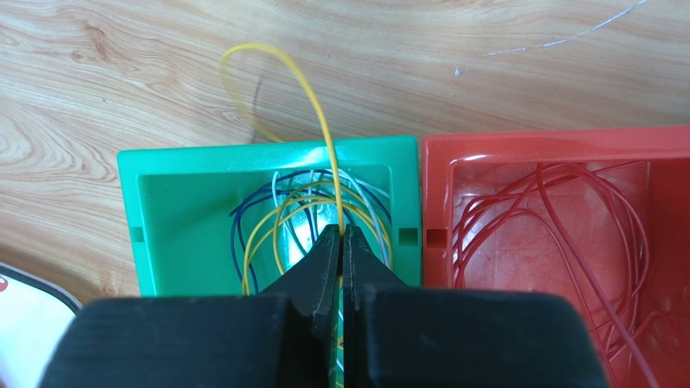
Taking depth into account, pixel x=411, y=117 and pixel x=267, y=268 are 4.9 in apart.
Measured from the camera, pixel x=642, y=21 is 6.3 in away.
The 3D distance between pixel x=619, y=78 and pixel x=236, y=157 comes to 7.2 in.
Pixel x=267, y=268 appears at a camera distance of 8.5 in.
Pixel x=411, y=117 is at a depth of 7.5 in.
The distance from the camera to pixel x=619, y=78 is 6.5 in.
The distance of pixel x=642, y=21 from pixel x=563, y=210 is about 3.7 in.
